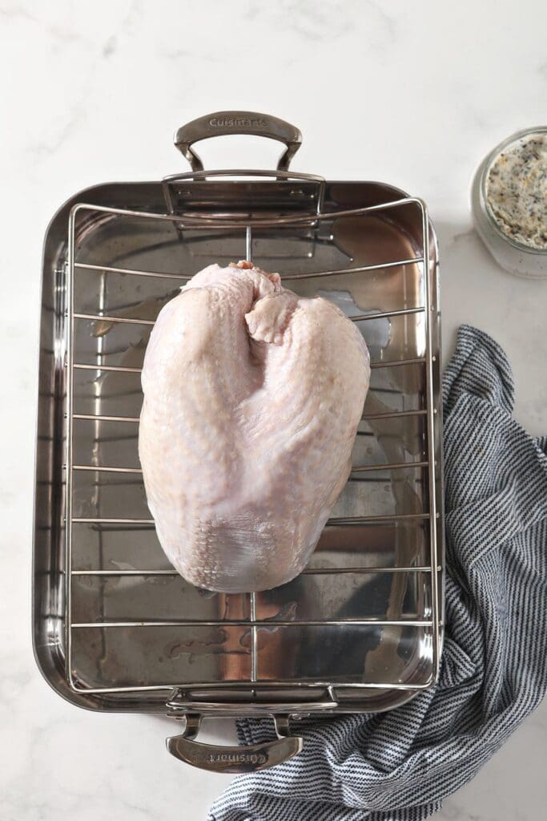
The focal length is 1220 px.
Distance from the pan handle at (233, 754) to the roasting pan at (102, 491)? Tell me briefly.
Looks like 24.4cm.
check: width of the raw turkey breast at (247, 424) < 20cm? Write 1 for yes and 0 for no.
1
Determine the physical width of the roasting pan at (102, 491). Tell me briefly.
Something like 33.4cm.
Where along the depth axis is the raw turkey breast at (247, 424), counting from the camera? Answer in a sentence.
It's about 85.3cm away.
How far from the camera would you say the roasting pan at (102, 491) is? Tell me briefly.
100.9cm or so.
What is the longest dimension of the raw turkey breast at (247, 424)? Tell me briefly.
Best guess, 22.7cm.
